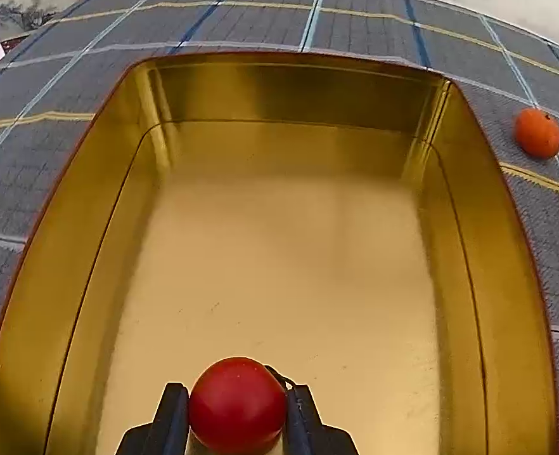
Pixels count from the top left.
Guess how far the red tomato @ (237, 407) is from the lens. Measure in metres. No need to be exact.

0.10

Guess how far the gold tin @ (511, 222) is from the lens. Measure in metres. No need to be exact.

0.13

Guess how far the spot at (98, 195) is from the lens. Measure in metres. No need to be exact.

0.17

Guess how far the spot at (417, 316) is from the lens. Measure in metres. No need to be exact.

0.16

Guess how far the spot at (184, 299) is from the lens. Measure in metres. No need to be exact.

0.16

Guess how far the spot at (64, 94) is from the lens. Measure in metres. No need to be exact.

0.26

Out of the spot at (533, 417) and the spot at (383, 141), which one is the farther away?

spot at (383, 141)

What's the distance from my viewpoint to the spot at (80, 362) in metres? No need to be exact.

0.14

